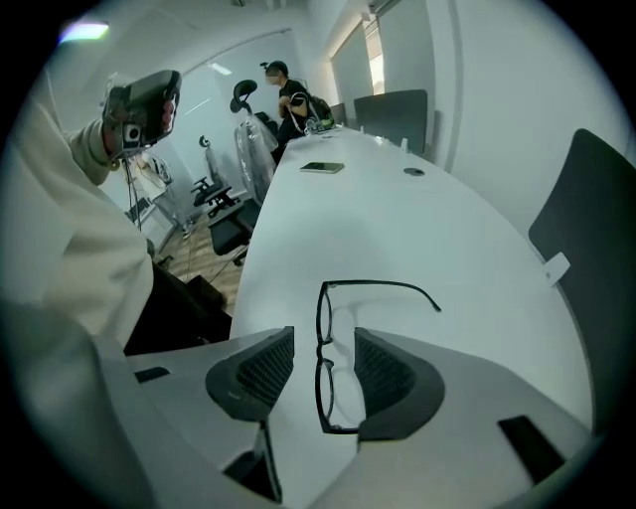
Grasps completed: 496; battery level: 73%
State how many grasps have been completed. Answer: 496 grasps
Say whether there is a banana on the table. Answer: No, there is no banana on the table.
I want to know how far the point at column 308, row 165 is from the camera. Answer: About 55.7 cm.
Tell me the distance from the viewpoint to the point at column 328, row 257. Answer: About 25.6 cm.
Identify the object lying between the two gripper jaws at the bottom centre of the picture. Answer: A pair of glasses
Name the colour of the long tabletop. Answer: White
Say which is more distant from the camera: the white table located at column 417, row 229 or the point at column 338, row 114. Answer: The point at column 338, row 114.
